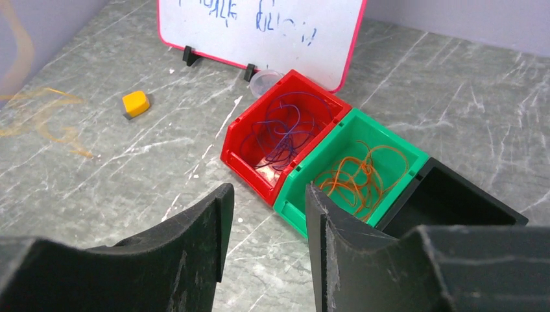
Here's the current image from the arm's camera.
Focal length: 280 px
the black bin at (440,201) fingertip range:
13.4 inches
